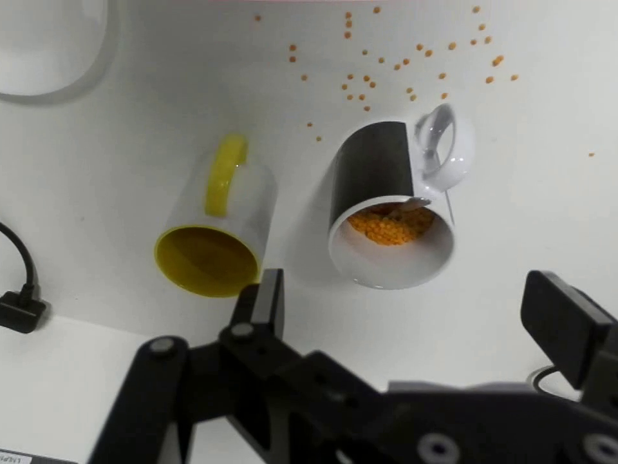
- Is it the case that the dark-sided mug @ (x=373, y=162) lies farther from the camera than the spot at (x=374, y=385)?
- no
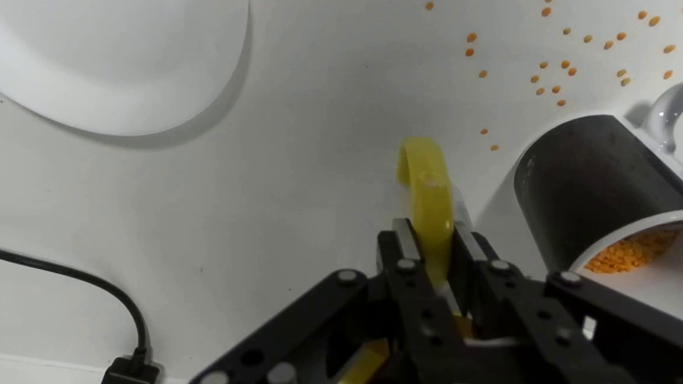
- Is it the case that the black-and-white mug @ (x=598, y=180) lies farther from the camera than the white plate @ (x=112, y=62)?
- no
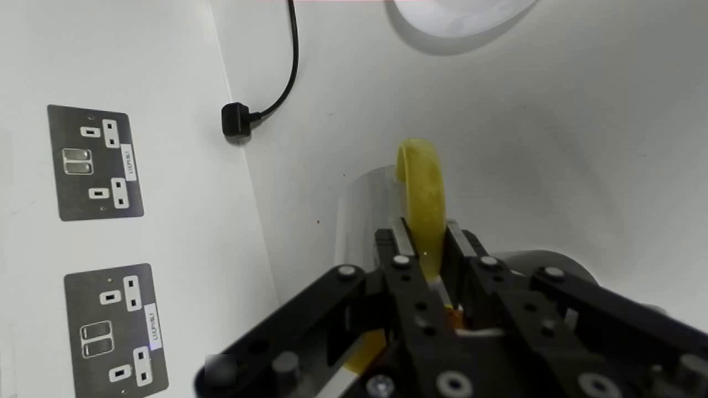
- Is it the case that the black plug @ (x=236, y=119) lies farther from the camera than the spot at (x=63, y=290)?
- yes
